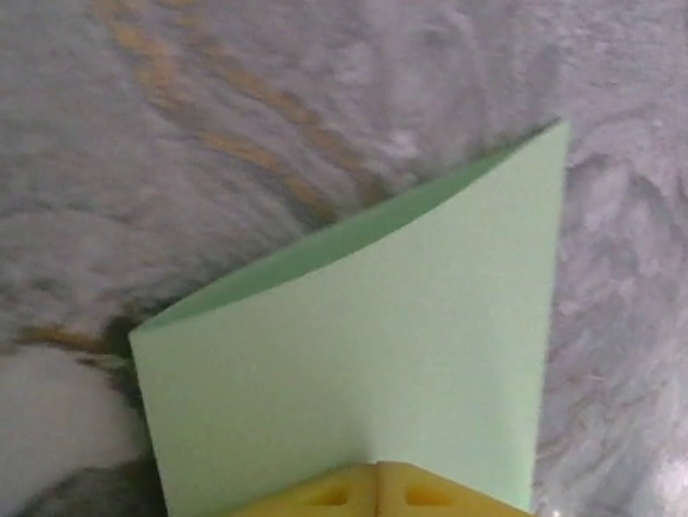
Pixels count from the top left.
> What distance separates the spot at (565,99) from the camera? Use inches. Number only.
5.0
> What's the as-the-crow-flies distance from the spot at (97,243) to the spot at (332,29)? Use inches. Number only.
1.4
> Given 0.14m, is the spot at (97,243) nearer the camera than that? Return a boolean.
true
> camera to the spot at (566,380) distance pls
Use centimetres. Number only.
16.9
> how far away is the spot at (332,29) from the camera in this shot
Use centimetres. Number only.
7.7
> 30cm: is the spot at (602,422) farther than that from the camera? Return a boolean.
false
